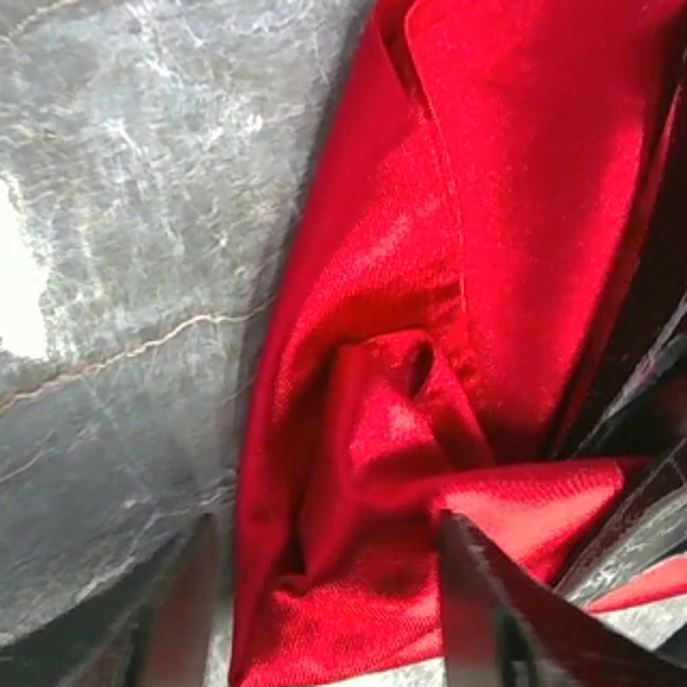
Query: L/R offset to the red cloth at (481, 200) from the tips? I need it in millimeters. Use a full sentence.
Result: To line the gripper up with the red cloth at (481, 200), it needs to move 32 mm right.
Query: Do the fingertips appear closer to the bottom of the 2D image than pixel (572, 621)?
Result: No.
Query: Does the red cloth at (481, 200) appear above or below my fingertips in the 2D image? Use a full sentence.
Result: In the 2D image, the red cloth at (481, 200) is above the fingertips.
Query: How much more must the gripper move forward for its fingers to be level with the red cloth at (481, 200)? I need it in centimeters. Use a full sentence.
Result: Counting only the direction the gripper points, the red cloth at (481, 200) is ahead of the jaw tips by 6.6 cm.
